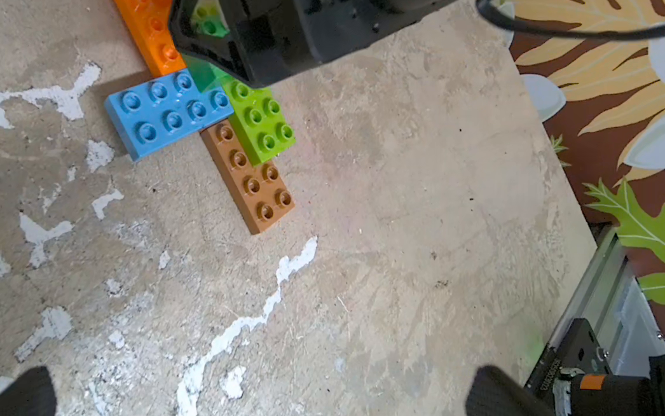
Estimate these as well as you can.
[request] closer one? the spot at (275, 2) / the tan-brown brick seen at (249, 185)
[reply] spot at (275, 2)
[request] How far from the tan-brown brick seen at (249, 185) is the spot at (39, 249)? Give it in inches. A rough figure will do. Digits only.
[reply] 4
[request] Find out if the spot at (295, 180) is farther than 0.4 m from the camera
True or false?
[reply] false
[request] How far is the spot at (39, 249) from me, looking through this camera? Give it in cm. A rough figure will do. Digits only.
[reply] 17
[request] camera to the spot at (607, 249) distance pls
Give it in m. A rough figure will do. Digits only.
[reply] 0.62
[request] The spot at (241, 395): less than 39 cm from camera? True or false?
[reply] true
